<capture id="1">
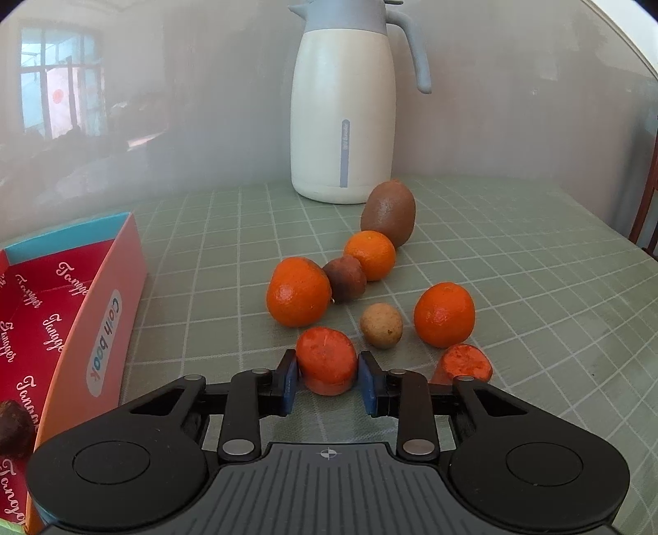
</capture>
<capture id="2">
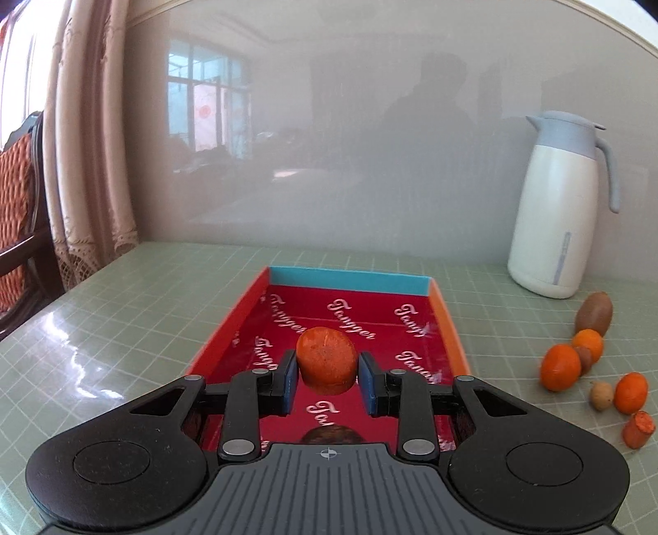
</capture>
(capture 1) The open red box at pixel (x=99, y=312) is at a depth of 13.3 cm.
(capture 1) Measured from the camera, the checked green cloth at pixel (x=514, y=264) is 26.1 cm away.
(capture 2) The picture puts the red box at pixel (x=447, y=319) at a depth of 22.6 cm.
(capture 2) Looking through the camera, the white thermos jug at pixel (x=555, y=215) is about 31.8 cm away.
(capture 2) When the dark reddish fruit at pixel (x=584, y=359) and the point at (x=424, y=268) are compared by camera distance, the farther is the point at (x=424, y=268).
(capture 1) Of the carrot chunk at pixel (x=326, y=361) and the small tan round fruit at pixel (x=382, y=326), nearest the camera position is the carrot chunk.
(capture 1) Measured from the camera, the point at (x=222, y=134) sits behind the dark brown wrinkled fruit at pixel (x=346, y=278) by 18.4 cm.
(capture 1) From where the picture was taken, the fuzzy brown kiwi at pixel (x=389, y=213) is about 24.2 cm away.
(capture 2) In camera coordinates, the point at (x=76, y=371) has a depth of 21.7 cm.
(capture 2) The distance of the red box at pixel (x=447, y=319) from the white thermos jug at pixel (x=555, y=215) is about 25.8 cm.
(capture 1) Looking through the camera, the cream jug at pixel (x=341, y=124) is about 29.4 cm away.
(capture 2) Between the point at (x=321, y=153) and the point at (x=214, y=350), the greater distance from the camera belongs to the point at (x=321, y=153).
